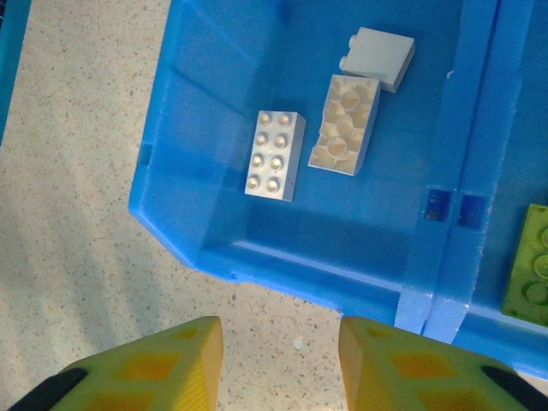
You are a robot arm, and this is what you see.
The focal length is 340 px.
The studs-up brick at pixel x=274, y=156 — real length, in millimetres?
It measures roughly 63mm.

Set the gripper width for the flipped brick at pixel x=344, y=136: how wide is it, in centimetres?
3.3cm or so.

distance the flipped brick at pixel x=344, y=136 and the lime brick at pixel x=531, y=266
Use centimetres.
Roughly 13.0cm.

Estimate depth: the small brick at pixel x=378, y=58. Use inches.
8.8in from the camera.

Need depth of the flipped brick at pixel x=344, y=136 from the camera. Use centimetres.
22.1cm or so.

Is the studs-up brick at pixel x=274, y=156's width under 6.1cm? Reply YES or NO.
YES

